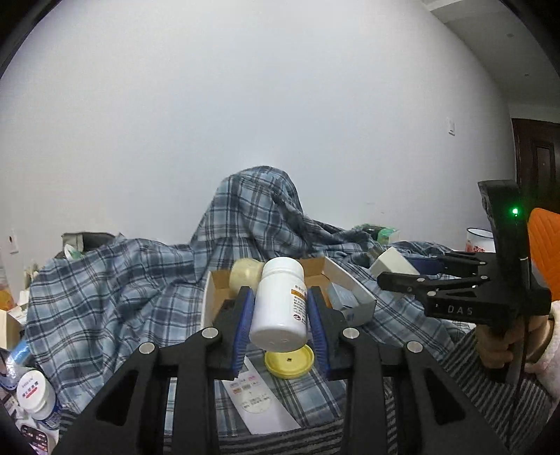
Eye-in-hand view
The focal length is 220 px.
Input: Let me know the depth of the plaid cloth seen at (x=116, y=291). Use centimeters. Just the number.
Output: 29.3
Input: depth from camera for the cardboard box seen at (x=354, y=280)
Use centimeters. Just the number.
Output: 34.0
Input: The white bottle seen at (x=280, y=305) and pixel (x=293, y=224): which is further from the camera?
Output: pixel (x=293, y=224)
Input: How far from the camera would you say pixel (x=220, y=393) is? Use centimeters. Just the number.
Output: 18.0
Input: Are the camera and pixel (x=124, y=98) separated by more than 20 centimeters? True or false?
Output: True.
